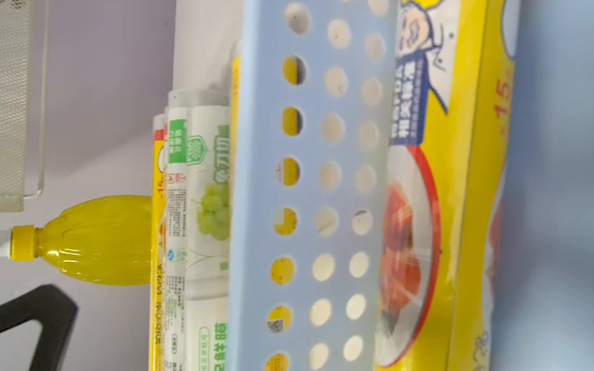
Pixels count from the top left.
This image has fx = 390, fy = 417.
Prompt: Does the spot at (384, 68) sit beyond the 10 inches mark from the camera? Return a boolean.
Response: False

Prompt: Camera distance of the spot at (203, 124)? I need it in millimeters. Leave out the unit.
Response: 288

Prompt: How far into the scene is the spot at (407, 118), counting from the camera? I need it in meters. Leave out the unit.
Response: 0.127

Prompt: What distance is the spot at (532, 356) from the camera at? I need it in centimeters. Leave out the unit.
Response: 11.6

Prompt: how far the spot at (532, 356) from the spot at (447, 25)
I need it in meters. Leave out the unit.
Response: 0.105

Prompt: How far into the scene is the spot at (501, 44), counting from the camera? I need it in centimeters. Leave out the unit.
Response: 11.6

